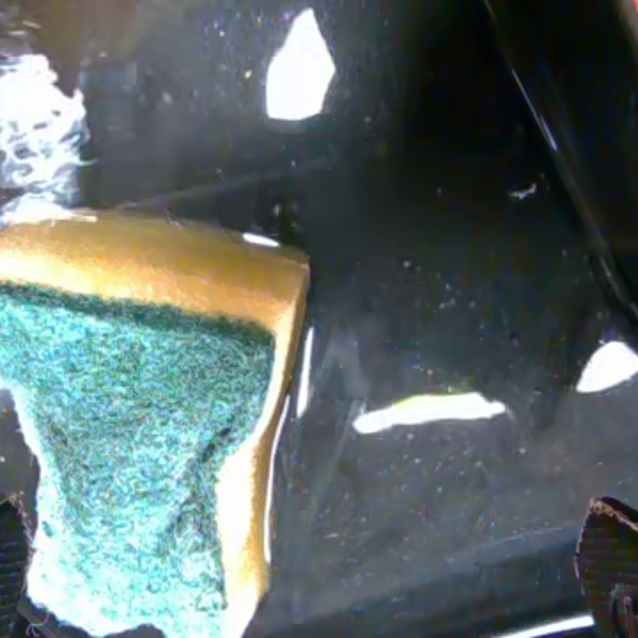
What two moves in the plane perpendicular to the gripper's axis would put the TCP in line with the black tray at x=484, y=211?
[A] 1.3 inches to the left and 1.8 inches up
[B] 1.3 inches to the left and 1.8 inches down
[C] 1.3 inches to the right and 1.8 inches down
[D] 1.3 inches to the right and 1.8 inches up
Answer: [D]
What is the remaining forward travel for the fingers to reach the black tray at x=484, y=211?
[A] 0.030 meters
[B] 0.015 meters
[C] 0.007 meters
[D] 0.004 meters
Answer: [A]
